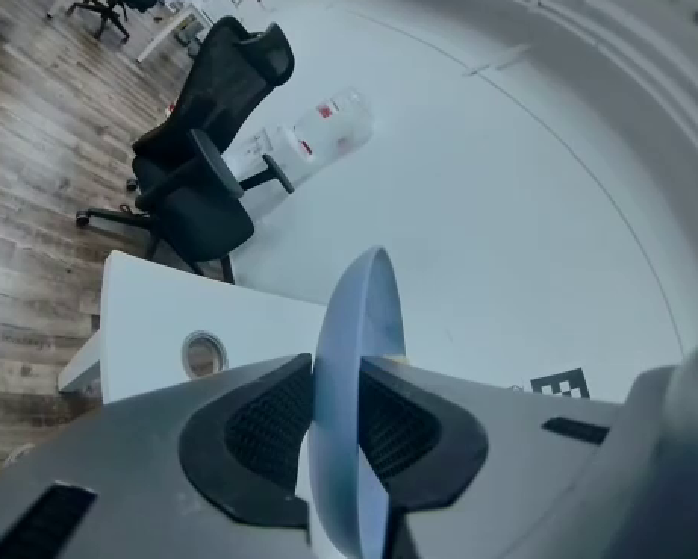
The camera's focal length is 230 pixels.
The small round grommet at pixel [202, 353] closer than the point at [232, 185]? (Y/N) Y.
What's the distance to the point at [186, 359] from the camera position? About 20.6cm.
how far away is the point at [432, 293] from the camera in this shot About 97.2cm.
Where along the depth axis is the point at [220, 46], counting from the camera? About 42.3cm.
Please determine whether the point at [196, 147] is closer to the camera than the point at [182, 282]. (Y/N) N.
Measure how far the point at [196, 147] and the small round grommet at pixel [202, 353] are from each other. About 53.2cm.
What's the camera depth reading for the point at [370, 50]? About 133.9cm.
